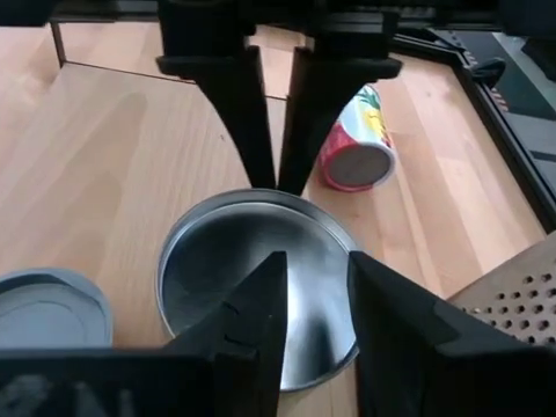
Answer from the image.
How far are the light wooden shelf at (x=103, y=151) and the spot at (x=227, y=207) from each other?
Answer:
Approximately 6.4 in
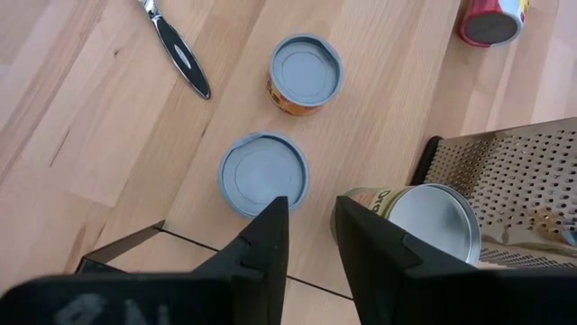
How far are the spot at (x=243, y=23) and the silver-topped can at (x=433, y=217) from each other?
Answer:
Approximately 10.8 in
